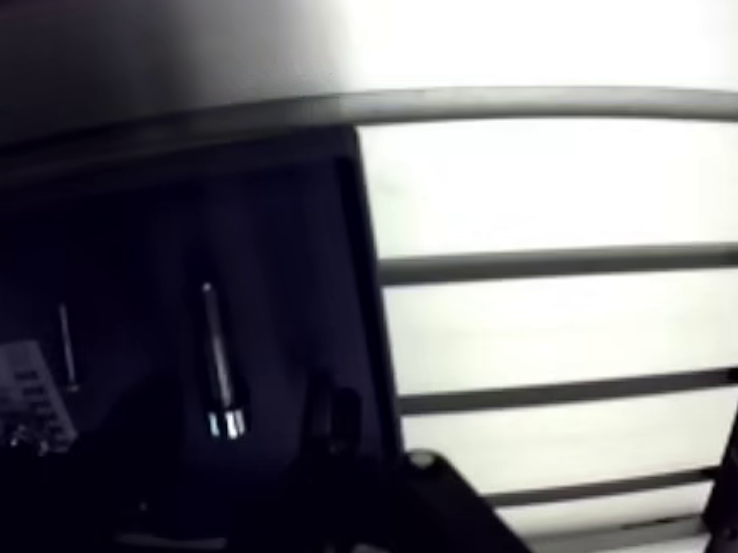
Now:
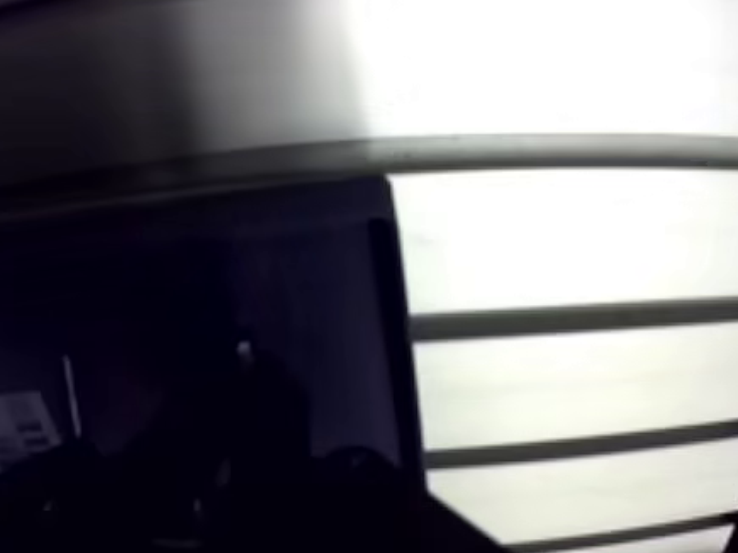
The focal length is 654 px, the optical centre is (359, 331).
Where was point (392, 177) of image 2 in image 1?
[361, 128]
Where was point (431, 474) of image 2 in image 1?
[406, 420]
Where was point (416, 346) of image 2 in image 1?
[385, 291]
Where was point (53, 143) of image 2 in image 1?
[55, 103]
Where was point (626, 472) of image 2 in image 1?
[601, 421]
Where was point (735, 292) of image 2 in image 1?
[698, 240]
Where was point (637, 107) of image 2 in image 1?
[591, 62]
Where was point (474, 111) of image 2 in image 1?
[437, 66]
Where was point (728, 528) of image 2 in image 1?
[707, 485]
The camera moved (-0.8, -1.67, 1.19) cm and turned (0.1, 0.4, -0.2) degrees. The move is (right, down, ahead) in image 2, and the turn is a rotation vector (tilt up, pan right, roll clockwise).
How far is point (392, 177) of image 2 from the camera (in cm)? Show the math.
In image 1: (361, 128)
Lens distortion: too large to triangulate
Estimated depth: about 16.2 cm
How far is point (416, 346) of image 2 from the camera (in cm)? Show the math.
In image 1: (385, 291)
Lens distortion: small
With the camera's turn undone = (385, 291) rotated by (-0.1, -0.4, 0.2) degrees = (381, 292)
Parallax in y = 292 - 346 = -54 px
Pixels from centre = 292 - 331 = -39 px
Depth = (focal length * move down - pixels from centre * move ahead) / parallax = (654 * (-1.67) - (-39) * 1.19) / (-54) = (-1092.18 - (-46.41)) / (-54) = -1045.77 / (-54) = 19.4 cm
